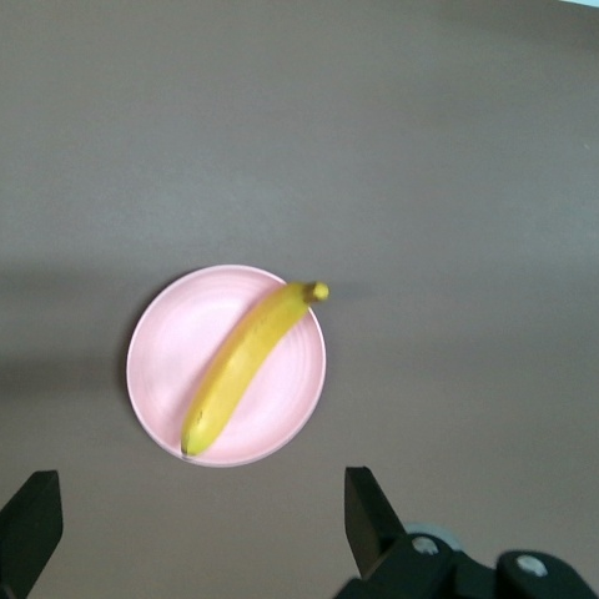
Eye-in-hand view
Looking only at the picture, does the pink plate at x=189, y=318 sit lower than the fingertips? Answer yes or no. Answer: No.
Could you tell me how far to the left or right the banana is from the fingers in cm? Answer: Right: 3.2 cm.
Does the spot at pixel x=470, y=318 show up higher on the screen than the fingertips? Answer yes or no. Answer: Yes.
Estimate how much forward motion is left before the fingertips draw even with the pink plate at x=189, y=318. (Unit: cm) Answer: Around 31.2 cm.
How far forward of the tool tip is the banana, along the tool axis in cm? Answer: Around 28.6 cm.
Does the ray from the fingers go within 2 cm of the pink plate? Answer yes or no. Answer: No.
